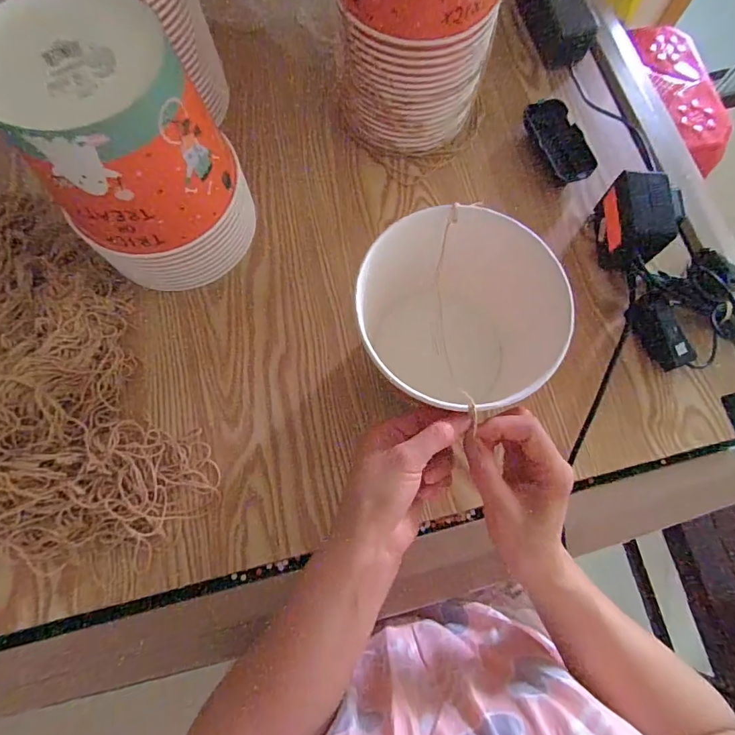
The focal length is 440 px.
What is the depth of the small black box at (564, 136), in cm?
52.8
